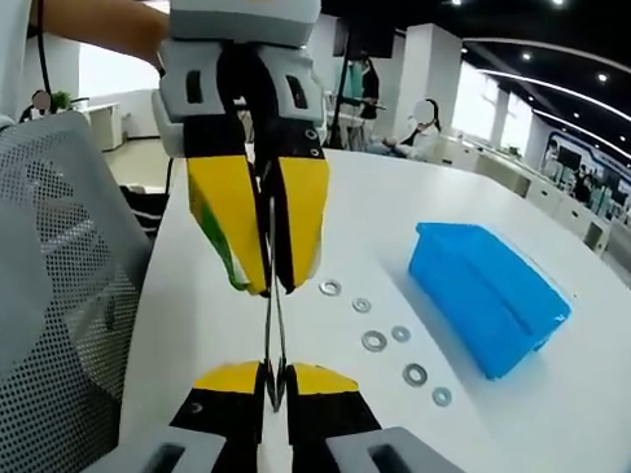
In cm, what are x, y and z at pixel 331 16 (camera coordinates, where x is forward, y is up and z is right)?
(331.6, 348.7, 38.9)

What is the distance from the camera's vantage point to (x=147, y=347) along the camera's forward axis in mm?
146

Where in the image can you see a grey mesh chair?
[5, 353]

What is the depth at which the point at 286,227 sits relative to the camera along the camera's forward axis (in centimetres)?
9.2

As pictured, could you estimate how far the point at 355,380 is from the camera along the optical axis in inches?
6.38

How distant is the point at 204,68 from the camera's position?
101 millimetres

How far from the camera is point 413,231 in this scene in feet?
1.253

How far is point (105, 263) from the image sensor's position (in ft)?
0.610

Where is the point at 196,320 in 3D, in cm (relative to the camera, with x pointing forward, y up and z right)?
(17.9, -6.2, -8.5)

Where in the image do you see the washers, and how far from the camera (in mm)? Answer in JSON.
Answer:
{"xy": [376, 341], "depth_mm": 195}

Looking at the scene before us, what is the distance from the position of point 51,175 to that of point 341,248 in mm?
292

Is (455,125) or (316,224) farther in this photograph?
(455,125)

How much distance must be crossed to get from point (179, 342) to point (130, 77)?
4.680m

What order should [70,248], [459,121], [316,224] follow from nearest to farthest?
1. [316,224]
2. [70,248]
3. [459,121]

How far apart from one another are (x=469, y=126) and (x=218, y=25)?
5.620 m

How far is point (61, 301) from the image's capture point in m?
0.124

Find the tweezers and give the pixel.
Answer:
(272, 305)

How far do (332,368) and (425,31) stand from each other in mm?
4606

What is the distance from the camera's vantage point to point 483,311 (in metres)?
0.186
